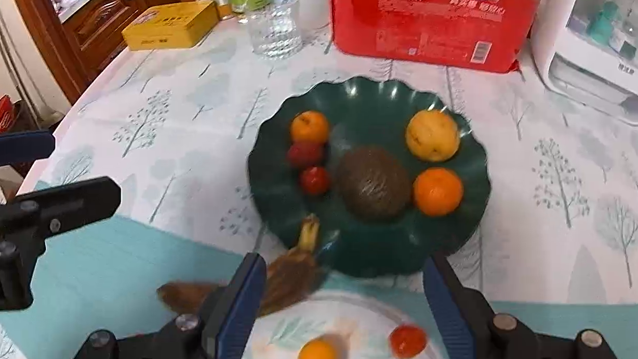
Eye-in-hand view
**Is the avocado skinnier than 5 inches? Return a boolean.**
true

**With the brown banana as the fixed target, is the avocado moved down or up in the image?**
down

**As seen in the frame, should the dark green plate at (370, 93) be carried up or down to reach the avocado?**
down

**The avocado is fixed in place. Closer to the camera or farther from it: which way does the dark green plate at (370, 93) have to go to reach it?**
closer

